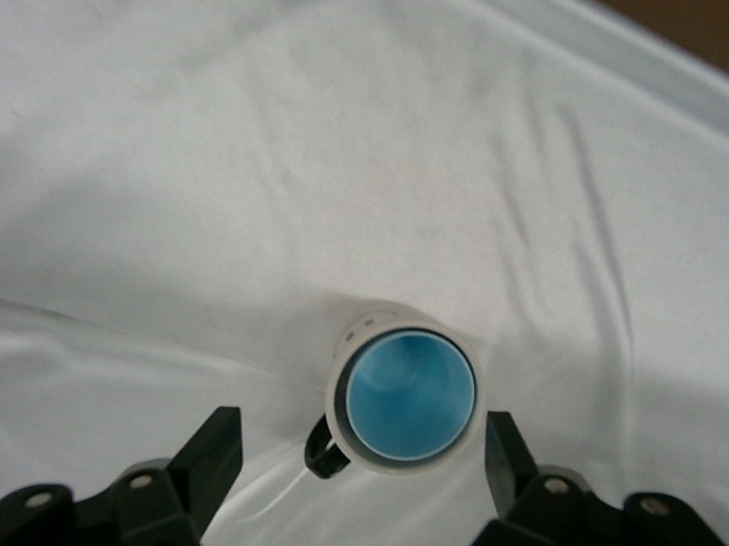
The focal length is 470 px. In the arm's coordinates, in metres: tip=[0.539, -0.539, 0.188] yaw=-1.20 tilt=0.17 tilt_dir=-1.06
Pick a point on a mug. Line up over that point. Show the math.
Mug: pixel (371, 327)
Where the gripper would land: (344, 353)
Error right in the picture ≈ 0.019 m
Error up in the picture ≈ 0.012 m
Picture right, in the arm's axes = (cos(yaw), sin(yaw)) = (cos(-1.20), sin(-1.20)) = (0.362, -0.932)
Picture up, in the arm's axes = (-sin(yaw), cos(yaw)) = (0.932, 0.362)
Move = error right * picture right + error up * picture up = 0.019 * (0.362, -0.932) + 0.012 * (0.932, 0.362) = (0.018, -0.013) m
Target = tip + move = (0.539, -0.539) + (0.018, -0.013) = (0.557, -0.552) m
Length of the move = sqrt(0.018^2 + (-0.013)^2) = 0.022 m
Lined up already (within 0.02 m)? 0.022 >= 0.02, so no
